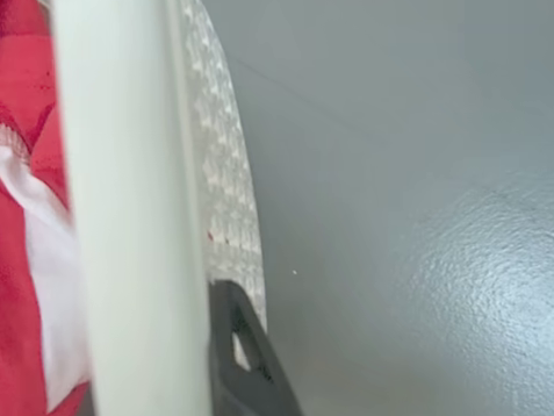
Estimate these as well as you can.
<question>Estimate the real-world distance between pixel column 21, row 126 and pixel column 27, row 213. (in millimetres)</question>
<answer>29</answer>
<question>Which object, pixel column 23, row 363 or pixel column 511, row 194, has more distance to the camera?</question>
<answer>pixel column 511, row 194</answer>
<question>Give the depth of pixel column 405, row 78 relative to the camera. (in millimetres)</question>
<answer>203</answer>
